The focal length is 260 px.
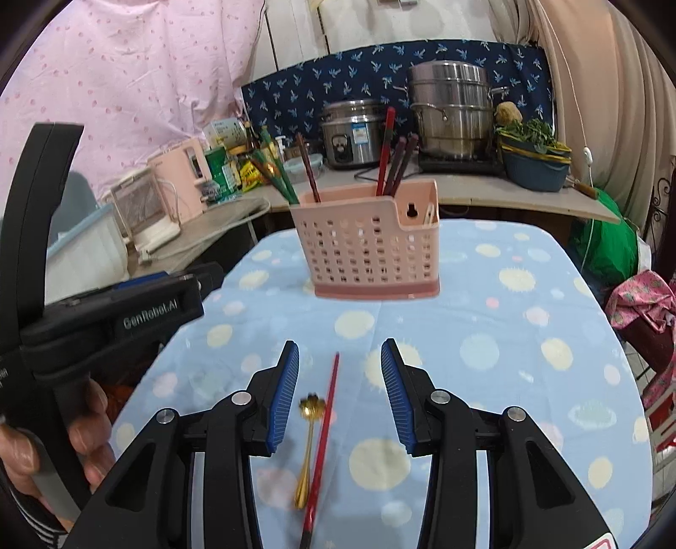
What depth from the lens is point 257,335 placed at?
1.149 ft

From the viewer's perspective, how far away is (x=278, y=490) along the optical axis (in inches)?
6.98

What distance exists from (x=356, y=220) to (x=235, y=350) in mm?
236

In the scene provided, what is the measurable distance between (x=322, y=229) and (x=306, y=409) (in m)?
0.21

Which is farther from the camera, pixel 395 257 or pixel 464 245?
pixel 464 245

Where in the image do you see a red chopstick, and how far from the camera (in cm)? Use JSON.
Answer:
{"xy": [323, 438], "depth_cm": 21.6}

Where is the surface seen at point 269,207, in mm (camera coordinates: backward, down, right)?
(-673, -207, -191)

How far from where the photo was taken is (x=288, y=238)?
1.972ft

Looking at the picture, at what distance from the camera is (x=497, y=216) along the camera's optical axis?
55.3cm

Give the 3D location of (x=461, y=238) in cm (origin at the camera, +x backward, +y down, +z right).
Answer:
(-45.6, -8.7, 23.2)

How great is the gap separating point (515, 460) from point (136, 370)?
0.85m

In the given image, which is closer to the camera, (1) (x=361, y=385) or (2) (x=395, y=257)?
(1) (x=361, y=385)

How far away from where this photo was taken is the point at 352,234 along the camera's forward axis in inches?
12.42

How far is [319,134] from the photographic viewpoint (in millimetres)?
1122

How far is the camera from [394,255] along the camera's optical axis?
32.1 centimetres

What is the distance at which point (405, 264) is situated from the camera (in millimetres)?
326

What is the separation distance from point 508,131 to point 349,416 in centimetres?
83.3

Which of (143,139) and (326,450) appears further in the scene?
(143,139)
